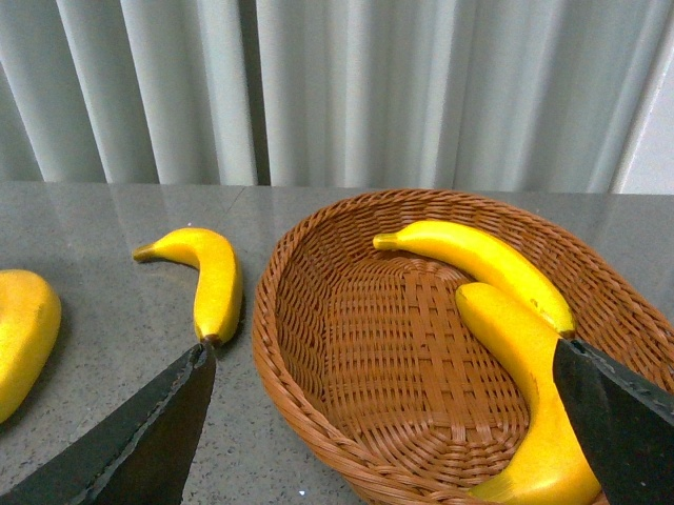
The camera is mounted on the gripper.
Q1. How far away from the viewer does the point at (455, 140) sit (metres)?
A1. Around 0.626 metres

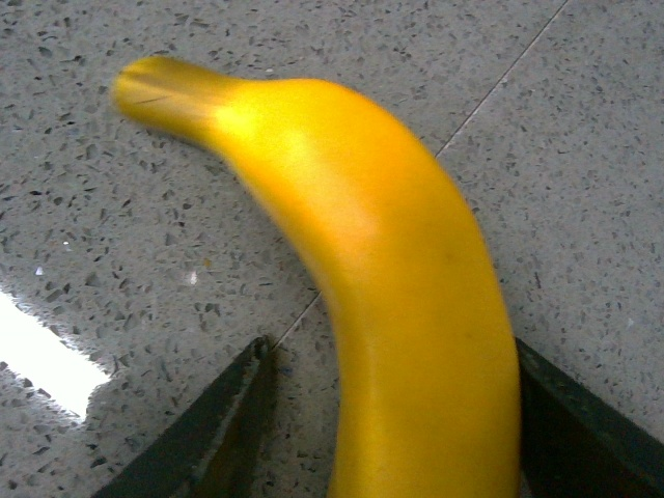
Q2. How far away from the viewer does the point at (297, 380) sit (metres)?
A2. Around 0.104 metres

